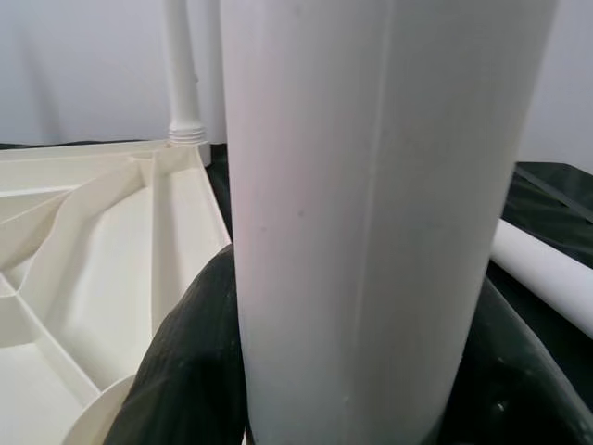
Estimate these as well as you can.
How far back from the lens is the point at (183, 235)? Measure in centimetres. 31.4 cm
Tell me the distance between the point at (317, 124) and the point at (180, 139). Measure in centimetres. 49.1 cm
How far do you reckon the point at (183, 235) is from the point at (178, 324)? Measure in centimetres. 26.4 cm
